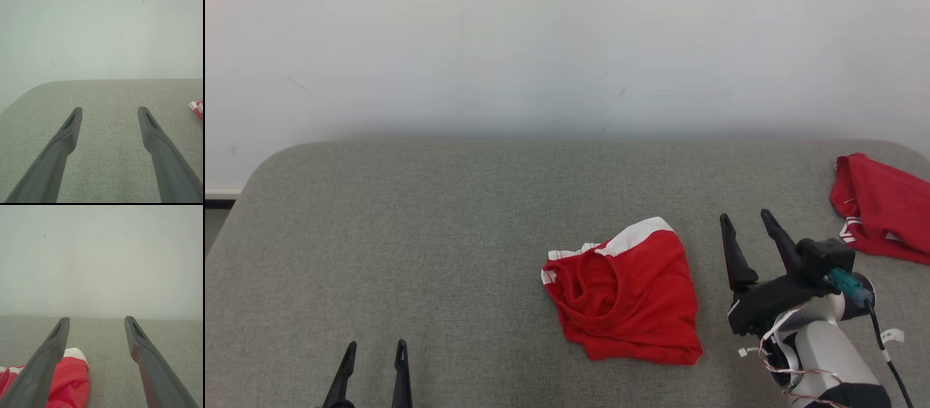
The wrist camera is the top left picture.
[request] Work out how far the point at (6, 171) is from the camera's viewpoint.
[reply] approximately 21.4 centimeters
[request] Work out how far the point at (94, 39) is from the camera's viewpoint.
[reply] approximately 60.5 centimeters
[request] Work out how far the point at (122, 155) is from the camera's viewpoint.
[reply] approximately 21.6 centimeters
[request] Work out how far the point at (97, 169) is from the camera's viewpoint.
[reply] approximately 20.3 centimeters
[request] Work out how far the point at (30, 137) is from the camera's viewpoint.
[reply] approximately 26.9 centimeters
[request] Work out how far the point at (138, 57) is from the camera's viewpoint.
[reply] approximately 62.2 centimeters
